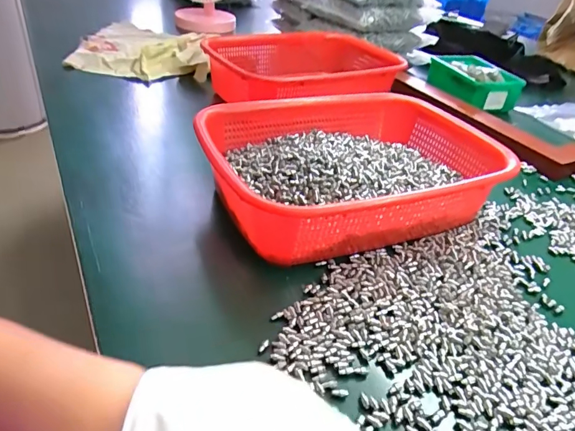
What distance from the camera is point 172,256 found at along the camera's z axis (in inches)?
39.04

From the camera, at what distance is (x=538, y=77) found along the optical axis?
0.850m

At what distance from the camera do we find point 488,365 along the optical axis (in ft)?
0.986

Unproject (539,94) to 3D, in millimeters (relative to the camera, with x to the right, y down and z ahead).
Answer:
(499, -240, 864)

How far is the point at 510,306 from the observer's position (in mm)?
348

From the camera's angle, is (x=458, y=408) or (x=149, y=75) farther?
(x=149, y=75)

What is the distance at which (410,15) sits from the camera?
843 millimetres

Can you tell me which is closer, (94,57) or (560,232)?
(560,232)

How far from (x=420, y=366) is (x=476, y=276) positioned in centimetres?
12.0

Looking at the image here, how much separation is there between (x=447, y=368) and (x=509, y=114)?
1.916ft

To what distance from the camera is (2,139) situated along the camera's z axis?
183.0 cm

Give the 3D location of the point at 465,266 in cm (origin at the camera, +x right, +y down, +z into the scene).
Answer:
(15.6, 4.5, 38.3)

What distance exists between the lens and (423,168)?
0.481 meters

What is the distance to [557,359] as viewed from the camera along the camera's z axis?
0.310 metres

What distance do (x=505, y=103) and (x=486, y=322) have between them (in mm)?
524

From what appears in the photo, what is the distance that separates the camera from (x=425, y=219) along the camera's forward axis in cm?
39.1

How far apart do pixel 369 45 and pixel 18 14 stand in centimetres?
121.8

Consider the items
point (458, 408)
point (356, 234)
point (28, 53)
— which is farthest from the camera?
point (28, 53)

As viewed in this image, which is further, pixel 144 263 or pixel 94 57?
pixel 144 263

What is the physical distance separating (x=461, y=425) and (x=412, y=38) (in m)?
0.818

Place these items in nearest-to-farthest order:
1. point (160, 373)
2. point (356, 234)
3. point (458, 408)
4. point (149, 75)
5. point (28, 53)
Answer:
point (160, 373) < point (458, 408) < point (356, 234) < point (149, 75) < point (28, 53)

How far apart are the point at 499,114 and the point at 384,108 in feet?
1.050

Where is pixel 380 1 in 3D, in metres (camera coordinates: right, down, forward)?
(0.166, -0.383, 0.782)
